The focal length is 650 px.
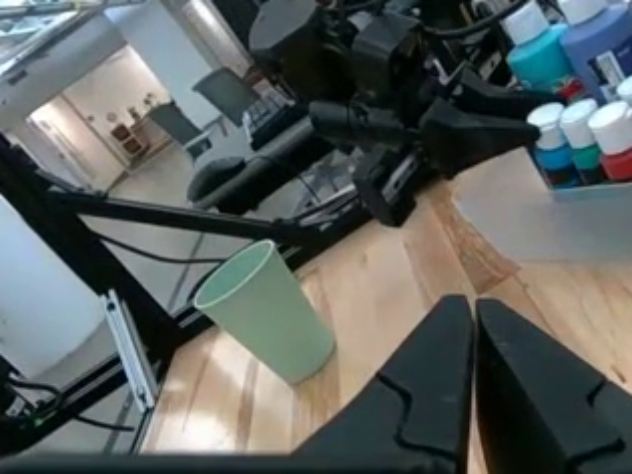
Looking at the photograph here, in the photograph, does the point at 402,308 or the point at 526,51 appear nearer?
the point at 526,51

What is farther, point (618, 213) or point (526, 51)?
point (526, 51)

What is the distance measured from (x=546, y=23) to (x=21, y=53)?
4707mm

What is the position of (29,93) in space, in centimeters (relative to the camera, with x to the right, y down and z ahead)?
(-187.1, -95.6, 458.1)

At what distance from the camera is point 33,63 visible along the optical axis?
455.0 cm

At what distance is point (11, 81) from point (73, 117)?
422 mm

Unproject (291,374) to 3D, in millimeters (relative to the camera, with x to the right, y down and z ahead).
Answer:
(-18, 117, 573)

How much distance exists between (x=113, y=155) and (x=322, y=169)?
3.967m

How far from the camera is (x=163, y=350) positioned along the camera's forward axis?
0.842 m

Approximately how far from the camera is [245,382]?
644mm

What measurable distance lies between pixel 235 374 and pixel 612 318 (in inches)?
15.70

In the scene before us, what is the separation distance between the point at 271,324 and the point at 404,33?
9.99 inches

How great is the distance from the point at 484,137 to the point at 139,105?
4624 mm

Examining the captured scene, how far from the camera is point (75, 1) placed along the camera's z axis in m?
4.538

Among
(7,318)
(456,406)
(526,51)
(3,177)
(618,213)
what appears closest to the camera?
(456,406)

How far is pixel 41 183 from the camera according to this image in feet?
2.531

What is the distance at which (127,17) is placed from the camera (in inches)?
183.25

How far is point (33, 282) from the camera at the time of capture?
410.1cm

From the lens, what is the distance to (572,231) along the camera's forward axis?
42.8cm

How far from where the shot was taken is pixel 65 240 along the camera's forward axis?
0.790m

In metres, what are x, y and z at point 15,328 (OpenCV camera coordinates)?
(-1.728, 0.527, 4.104)

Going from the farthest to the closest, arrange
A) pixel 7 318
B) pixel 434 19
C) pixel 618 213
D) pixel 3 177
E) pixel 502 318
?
pixel 7 318 → pixel 434 19 → pixel 3 177 → pixel 618 213 → pixel 502 318

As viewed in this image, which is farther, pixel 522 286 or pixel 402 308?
pixel 402 308
